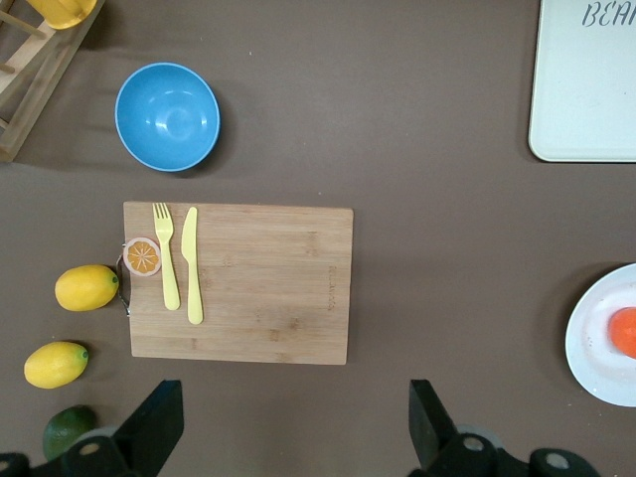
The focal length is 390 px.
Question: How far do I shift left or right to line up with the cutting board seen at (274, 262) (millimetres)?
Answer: From here, 58 mm to the left.

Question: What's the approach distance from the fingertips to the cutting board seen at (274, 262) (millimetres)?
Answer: Around 396 mm forward.

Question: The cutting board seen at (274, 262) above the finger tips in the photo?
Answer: Yes.

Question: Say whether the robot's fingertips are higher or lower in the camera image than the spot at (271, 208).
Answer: The robot's fingertips are lower in the camera image.

